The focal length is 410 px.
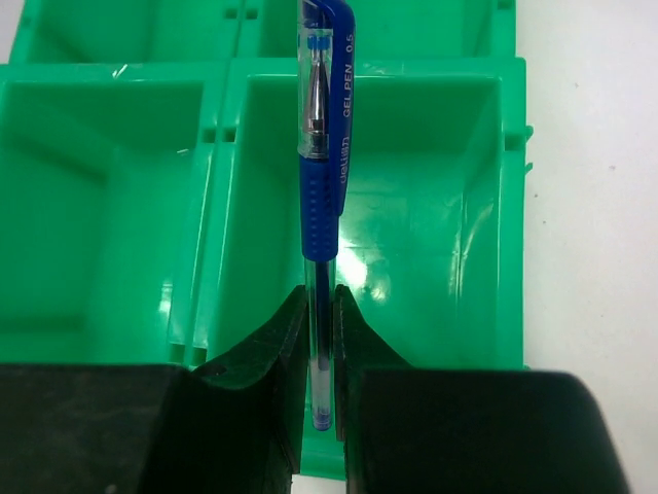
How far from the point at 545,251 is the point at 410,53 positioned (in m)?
0.144

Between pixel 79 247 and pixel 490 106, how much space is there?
230mm

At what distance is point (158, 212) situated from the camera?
0.817 feet

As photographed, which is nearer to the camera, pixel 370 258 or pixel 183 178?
pixel 370 258

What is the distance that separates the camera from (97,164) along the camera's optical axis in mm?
239

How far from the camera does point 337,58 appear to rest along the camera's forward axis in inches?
3.25

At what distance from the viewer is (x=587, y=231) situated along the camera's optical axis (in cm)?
21.6

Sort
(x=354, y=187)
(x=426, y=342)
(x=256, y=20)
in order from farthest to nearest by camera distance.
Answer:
(x=354, y=187)
(x=426, y=342)
(x=256, y=20)

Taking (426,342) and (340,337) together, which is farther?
(426,342)

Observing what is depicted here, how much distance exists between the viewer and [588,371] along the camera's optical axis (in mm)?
202

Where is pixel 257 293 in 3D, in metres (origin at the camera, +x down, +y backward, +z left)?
(0.023, -0.188, 0.037)

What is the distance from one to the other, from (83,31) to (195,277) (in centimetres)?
17.8

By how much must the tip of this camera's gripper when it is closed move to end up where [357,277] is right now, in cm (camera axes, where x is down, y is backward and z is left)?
(-0.1, -7.3, -1.6)

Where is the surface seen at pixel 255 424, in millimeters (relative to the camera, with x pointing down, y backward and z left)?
(28, -62, 13)

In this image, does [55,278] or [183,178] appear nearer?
[55,278]

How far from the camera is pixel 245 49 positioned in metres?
0.177

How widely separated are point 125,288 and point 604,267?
0.271m

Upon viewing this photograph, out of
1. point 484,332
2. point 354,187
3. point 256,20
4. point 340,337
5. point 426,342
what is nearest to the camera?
point 340,337

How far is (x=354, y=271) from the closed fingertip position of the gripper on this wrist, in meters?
0.076

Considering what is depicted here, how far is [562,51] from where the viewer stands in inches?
9.40

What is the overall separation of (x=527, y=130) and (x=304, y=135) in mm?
98

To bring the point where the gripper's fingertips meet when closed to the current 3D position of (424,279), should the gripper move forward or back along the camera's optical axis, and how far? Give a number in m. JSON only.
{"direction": "forward", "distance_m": 0.067}

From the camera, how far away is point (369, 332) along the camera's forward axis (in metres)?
0.098

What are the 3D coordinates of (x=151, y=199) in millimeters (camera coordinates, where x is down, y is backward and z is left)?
(-28, -251, 117)

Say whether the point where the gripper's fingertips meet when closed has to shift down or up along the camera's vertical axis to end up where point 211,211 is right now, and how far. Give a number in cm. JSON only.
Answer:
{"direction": "up", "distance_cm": 3.2}

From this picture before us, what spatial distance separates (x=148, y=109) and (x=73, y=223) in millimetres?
83

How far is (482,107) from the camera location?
17.0 centimetres
